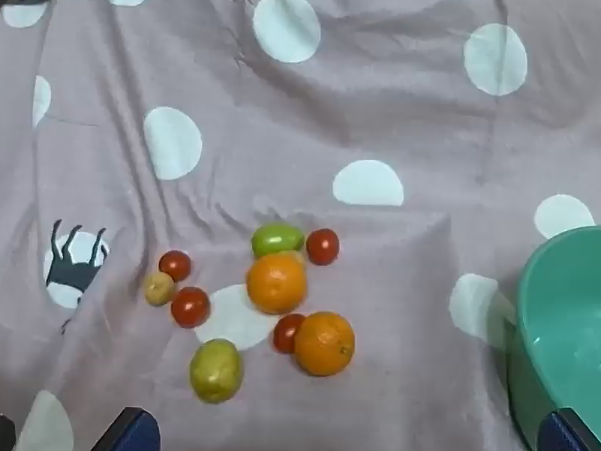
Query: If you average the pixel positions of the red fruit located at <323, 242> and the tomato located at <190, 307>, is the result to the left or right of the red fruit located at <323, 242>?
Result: Left.
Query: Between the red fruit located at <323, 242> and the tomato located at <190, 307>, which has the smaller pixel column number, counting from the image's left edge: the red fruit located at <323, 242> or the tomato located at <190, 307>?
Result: The tomato.
